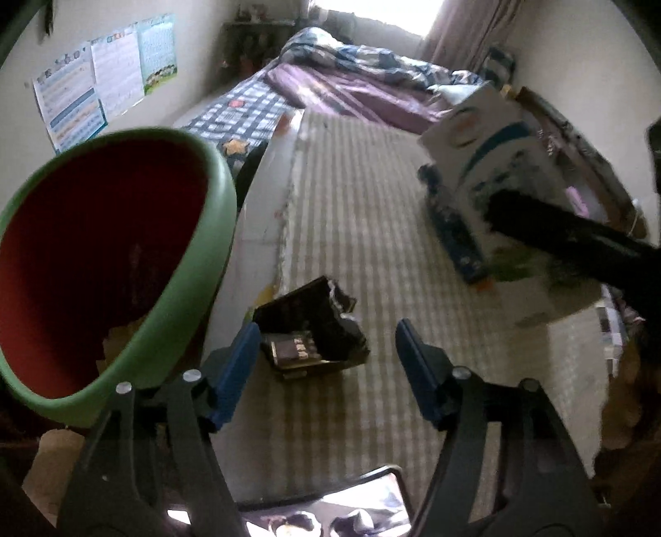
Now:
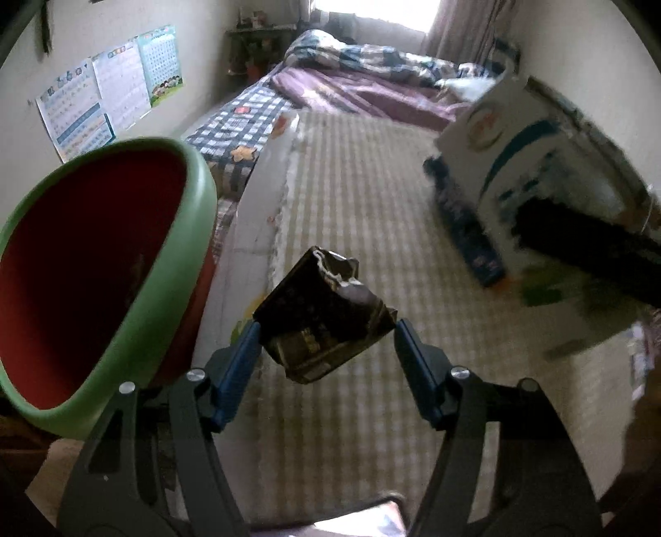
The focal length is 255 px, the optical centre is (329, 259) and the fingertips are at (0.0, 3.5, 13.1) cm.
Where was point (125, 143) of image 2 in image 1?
[131, 132]
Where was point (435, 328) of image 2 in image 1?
[425, 318]
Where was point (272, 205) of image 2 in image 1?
[279, 201]
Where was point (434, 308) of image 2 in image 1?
[425, 300]
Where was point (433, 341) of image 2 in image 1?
[423, 329]
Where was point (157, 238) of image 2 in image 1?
[164, 231]
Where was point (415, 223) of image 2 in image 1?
[409, 224]
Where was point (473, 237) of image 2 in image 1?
[460, 239]
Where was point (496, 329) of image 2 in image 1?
[479, 322]
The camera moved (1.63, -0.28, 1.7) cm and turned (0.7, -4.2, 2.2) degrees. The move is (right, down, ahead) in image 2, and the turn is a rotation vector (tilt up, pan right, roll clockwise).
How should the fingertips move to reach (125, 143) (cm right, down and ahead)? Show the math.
Match in image 1: (131, 132)
Lens distortion: too large to triangulate
Depth by eye ≈ 15.8 cm
Right of the camera ≈ -18.7 cm
Down from the camera ≈ -10.6 cm
From the fingertips = (right, down, depth) - fingertips = (-18.7, -10.6, 15.8) - (0.0, 3.5, 13.1) = (-18.7, -14.1, 2.7) cm
Would the fingertips close on that exact spot? no
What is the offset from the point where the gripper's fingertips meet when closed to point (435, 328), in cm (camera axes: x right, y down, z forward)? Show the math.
Match in image 1: (425, 318)
Lens distortion: too large to triangulate
Depth by eye ≈ 15.4 cm
Right of the camera ≈ 7.0 cm
Down from the camera ≈ 4.5 cm
From the fingertips = (right, down, depth) - fingertips = (7.0, 4.5, 15.4) - (0.0, 3.5, 13.1) = (7.0, 1.0, 2.3) cm
Would the fingertips close on that exact spot? no
